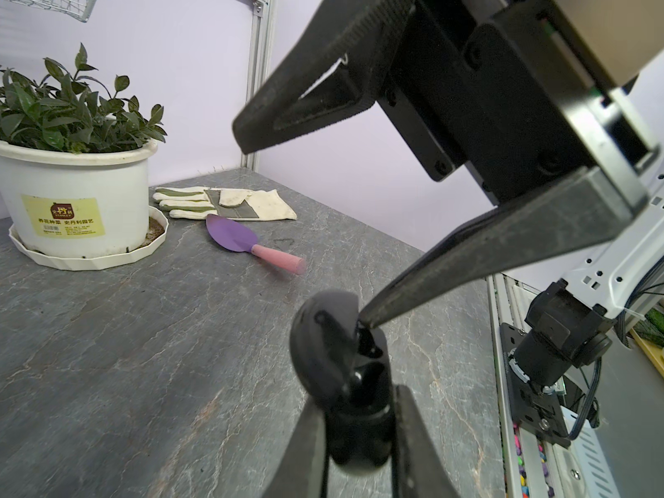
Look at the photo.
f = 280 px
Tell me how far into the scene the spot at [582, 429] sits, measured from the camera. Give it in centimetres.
35.4 cm.
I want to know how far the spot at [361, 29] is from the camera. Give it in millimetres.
86 mm.
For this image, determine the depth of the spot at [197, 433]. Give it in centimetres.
26.2 cm.
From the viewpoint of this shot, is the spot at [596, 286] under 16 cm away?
Nope.
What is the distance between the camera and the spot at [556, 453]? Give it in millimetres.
317 mm.
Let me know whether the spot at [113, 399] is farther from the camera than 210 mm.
Yep.
